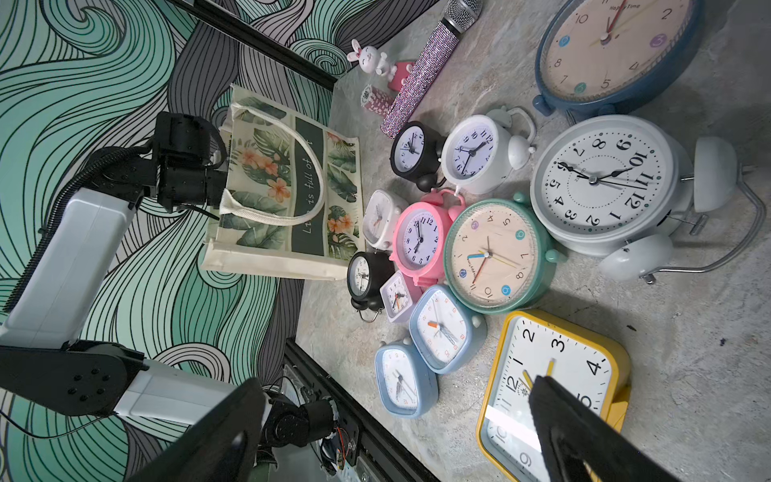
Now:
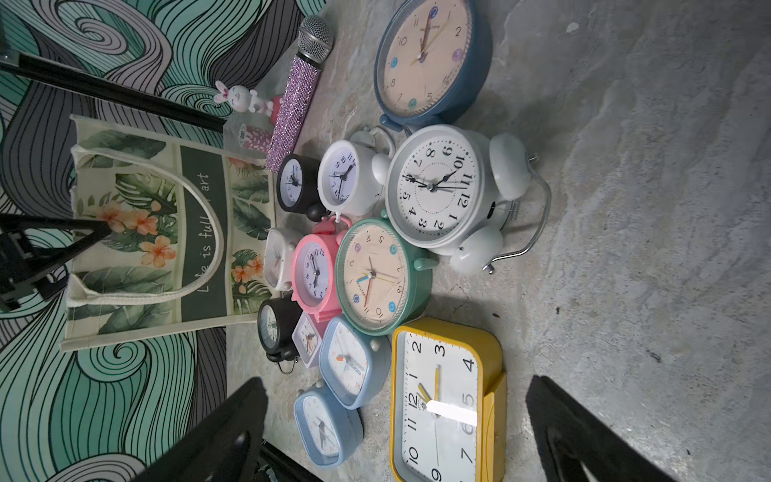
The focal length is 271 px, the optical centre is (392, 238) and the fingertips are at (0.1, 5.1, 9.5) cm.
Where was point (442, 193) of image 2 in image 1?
[606, 189]
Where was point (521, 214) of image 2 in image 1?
[702, 230]
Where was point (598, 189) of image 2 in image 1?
out of view
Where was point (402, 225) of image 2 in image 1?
[545, 212]
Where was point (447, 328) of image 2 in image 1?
[569, 326]
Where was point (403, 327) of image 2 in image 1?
[519, 312]
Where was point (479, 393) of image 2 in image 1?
[607, 398]
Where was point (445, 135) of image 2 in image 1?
[628, 127]
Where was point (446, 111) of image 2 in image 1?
[624, 101]
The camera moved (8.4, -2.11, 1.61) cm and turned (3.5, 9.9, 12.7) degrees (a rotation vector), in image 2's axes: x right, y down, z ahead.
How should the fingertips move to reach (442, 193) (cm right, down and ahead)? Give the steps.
In image 1: (606, 189)
Lens distortion: small
Corrected for the turn = (606, 189) rotated by (-3.5, -9.9, -12.7) degrees = (525, 174)
Parallax in x = 525 − 442 = 83 px
Pixels from centre = 525 − 392 = 133 px
Depth = (focal length × move right − pixels from centre × move ahead) / parallax = (271 × 8.4 − 133 × 1.61) / 83 = (2276.4 − 214.13) / 83 = 2062.27 / 83 = 24.8 cm
Right of the camera ≈ 4.6 cm
Down from the camera ≈ -3.8 cm
From the fingertips = (right, down, depth) − fingertips = (4.6, -3.8, 24.8) − (0.1, 5.1, 9.5) = (4.5, -8.9, 15.3) cm
If I closed now, would that point be between the fingertips? no
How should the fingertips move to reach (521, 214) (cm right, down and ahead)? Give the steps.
In image 1: (702, 230)
Lens distortion: small
Corrected for the turn = (702, 230) rotated by (-3.5, -9.9, -12.7) degrees = (604, 194)
Parallax in x = 604 − 521 = 83 px
Pixels from centre = 604 − 392 = 212 px
Depth = (focal length × move right − pixels from centre × move ahead) / parallax = (271 × 8.4 − 212 × 1.61) / 83 = (2276.4 − 341.32) / 83 = 1935.08 / 83 = 23.3 cm
Right of the camera ≈ 11.2 cm
Down from the camera ≈ -1.9 cm
From the fingertips = (right, down, depth) − fingertips = (11.2, -1.9, 23.3) − (0.1, 5.1, 9.5) = (11.1, -7.0, 13.8) cm
If I closed now, would that point be between the fingertips? no
